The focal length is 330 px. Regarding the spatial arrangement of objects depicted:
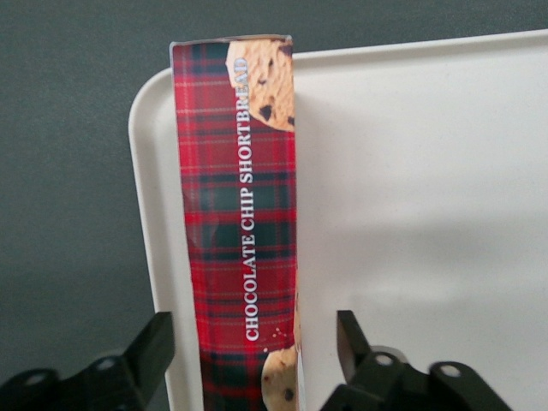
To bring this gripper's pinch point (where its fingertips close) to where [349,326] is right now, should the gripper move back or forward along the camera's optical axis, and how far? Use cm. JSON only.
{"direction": "back", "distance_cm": 3.2}

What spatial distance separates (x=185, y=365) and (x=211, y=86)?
0.168m

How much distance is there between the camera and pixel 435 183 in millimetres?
191

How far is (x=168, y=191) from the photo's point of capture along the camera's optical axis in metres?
0.190

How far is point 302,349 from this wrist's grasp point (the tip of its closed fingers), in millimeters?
58

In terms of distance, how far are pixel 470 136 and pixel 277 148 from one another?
0.140 metres

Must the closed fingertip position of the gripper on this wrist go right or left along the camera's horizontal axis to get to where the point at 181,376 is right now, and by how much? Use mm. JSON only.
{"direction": "left", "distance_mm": 45}

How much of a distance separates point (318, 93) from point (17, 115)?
0.172 metres

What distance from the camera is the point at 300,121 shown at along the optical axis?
0.187m

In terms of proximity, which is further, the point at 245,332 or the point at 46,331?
the point at 46,331

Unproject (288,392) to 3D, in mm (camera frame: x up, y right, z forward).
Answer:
(-65, 4, 118)

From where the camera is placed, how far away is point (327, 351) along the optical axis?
20.2 centimetres

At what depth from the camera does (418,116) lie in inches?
7.36

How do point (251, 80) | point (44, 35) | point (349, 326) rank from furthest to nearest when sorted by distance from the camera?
point (44, 35)
point (349, 326)
point (251, 80)

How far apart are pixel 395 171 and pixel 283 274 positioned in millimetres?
112

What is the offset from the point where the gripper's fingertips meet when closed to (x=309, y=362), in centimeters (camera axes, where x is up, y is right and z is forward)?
(-4.1, 3.2, 3.9)

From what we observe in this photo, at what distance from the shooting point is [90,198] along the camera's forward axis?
0.195 metres

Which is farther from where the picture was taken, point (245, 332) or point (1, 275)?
point (1, 275)

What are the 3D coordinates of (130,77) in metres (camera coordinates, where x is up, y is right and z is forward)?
(0.075, -0.083, 0.187)

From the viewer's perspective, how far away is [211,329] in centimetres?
11.2

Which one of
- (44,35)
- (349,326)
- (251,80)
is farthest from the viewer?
(44,35)

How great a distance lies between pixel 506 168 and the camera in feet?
0.624

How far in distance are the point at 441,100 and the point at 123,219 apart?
0.196m

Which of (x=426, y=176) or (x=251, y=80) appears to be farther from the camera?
(x=426, y=176)

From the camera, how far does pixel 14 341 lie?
20.4cm

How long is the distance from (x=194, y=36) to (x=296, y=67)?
6.0 cm

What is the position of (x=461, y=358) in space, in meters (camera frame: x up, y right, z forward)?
(-0.091, 0.113, 0.203)
